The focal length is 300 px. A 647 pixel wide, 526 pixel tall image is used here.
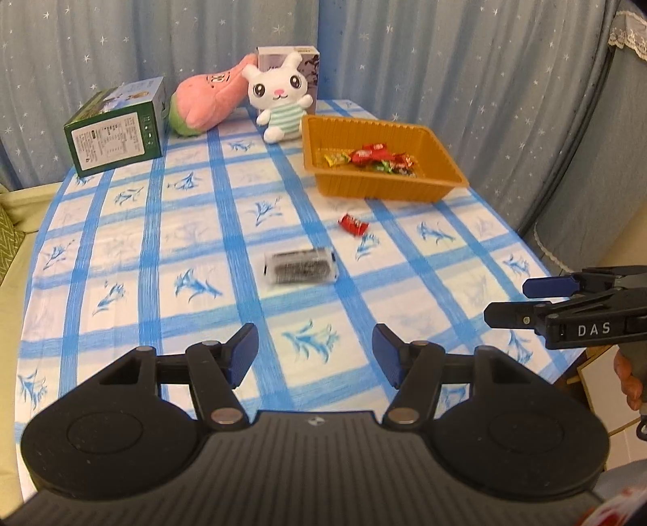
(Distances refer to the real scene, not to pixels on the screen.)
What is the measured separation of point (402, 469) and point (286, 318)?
293mm

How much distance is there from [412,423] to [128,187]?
57.5 centimetres

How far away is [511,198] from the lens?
118.6 centimetres

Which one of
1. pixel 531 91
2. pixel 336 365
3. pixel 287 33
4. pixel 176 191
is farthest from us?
pixel 531 91

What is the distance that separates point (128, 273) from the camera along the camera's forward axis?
1.141ft

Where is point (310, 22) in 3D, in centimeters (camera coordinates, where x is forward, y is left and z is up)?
(65.1, 1.6, 64.3)

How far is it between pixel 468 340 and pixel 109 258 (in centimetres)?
49.1

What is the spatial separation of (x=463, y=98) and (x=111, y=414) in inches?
46.34

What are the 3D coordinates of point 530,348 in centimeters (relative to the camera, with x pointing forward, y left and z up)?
(31.2, -28.5, -12.3)

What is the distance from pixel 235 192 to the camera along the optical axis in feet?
1.561

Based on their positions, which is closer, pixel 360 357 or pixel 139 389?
pixel 139 389

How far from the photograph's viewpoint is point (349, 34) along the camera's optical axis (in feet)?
2.354

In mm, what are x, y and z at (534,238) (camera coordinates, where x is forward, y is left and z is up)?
(1157, -1035, 85)

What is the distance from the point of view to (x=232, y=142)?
0.599 m

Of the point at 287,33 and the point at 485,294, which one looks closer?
the point at 485,294

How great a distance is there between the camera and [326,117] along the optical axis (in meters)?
0.557

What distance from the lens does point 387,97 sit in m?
0.858

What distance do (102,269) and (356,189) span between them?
40.2 cm

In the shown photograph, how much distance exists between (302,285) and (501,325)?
23.3 cm

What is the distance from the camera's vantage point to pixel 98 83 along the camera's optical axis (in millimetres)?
643

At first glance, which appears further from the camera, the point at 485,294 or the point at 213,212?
the point at 213,212

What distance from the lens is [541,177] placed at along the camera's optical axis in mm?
1039

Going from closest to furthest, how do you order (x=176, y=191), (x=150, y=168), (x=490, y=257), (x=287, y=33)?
1. (x=490, y=257)
2. (x=176, y=191)
3. (x=150, y=168)
4. (x=287, y=33)
